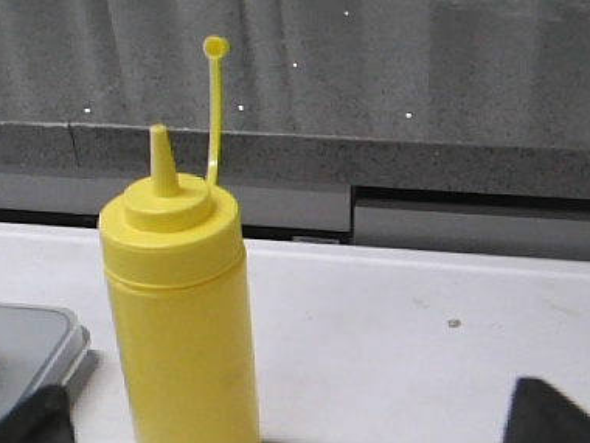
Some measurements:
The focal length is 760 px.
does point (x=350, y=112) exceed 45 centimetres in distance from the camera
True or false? True.
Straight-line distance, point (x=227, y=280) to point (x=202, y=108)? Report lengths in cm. 32.6
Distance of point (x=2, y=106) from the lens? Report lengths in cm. 64.1
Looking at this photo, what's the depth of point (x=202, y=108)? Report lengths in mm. 627
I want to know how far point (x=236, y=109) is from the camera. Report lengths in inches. 24.5
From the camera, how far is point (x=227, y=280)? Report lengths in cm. 32.7
